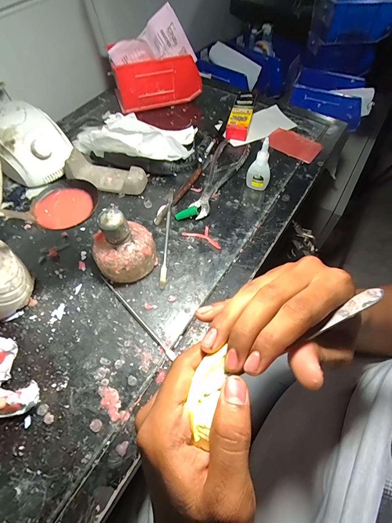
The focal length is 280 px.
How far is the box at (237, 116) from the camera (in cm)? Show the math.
Edge pixels: (246, 93), (234, 140)
Actual span across the line of sight ≈ 9.5 cm
Span in the image = √((246 − 234)² + (140 − 93)²) = 49 px
Distance = focal length × actual span ÷ span in the image = 280 × 9.5 ÷ 49 = 54.3 cm
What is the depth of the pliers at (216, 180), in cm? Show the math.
Edge pixels: (247, 144), (195, 219)
Actual span across the line of sight ≈ 15.3 cm
Span in the image = √((247 − 195)² + (219 − 144)²) = 91 px
Distance = focal length × actual span ÷ span in the image = 280 × 15.3 ÷ 91 = 47.1 cm
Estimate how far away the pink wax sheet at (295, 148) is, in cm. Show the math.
Edge pixels: (270, 133), (317, 156)
Actual span across the line of sight ≈ 9.5 cm
Span in the image = √((317 − 270)² + (156 − 133)²) = 52 px
Distance = focal length × actual span ÷ span in the image = 280 × 9.5 ÷ 52 = 51.2 cm
